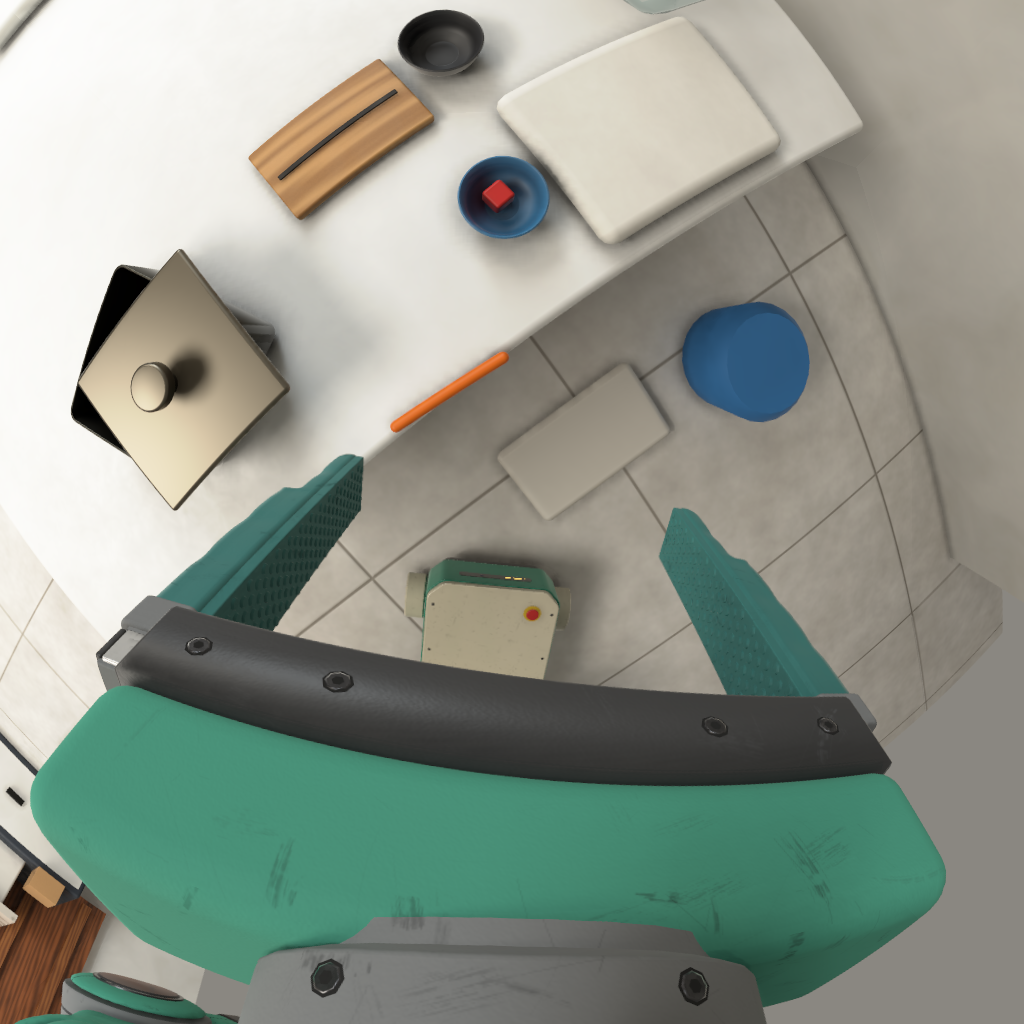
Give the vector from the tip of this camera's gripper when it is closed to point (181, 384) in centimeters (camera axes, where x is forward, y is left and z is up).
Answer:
(28.4, 38.5, 14.6)

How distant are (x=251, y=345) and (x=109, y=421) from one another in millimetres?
230

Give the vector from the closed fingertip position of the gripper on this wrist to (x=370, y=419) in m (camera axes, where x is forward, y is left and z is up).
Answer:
(0.439, 0.188, 0.120)

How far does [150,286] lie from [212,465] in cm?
23.3

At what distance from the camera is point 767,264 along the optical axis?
1275 mm

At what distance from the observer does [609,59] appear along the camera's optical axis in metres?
0.47

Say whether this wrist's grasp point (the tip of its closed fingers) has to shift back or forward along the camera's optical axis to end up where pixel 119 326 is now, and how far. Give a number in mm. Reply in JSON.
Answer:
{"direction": "forward", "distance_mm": 250}

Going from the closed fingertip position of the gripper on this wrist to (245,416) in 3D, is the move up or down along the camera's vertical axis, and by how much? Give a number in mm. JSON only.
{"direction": "up", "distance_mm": 106}

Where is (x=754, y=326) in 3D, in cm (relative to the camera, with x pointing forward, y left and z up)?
(110.5, -59.9, 45.8)

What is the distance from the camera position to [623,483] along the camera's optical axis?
1.47 m

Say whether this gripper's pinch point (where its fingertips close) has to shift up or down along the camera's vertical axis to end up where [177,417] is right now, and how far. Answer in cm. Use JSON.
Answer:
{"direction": "up", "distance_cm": 11.0}

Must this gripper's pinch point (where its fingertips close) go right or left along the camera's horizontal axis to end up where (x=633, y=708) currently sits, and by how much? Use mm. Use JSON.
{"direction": "right", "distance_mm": 17}

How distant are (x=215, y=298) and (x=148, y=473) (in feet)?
0.76

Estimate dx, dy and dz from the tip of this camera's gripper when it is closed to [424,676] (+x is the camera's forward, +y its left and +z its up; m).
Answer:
(-0.134, 0.015, -0.027)

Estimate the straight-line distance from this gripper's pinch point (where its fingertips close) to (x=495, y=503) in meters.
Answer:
1.25

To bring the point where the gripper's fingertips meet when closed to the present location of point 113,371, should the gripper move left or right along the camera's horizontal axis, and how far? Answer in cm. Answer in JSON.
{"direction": "left", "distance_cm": 49.1}

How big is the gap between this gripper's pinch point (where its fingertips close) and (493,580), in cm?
113.9

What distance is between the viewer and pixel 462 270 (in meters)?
0.59

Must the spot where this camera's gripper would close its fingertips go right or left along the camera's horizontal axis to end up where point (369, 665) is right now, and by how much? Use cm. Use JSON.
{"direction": "left", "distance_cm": 2.4}

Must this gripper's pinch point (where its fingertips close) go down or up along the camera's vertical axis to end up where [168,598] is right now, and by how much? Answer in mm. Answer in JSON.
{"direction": "down", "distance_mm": 20}
